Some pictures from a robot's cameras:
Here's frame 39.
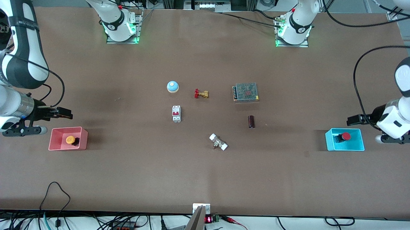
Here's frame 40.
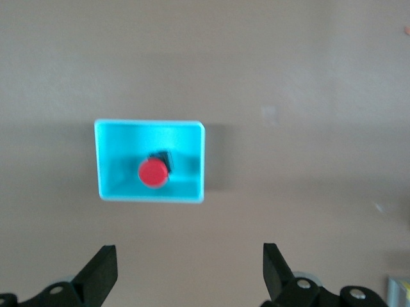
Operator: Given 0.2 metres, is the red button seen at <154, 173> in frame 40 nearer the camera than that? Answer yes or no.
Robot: no
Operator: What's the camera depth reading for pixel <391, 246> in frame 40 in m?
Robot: 0.432
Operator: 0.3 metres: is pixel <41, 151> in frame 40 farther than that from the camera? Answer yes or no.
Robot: yes
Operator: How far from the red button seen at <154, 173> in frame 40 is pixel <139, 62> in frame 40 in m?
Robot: 0.174
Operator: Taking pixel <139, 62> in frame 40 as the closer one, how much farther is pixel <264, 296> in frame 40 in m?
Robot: 0.078
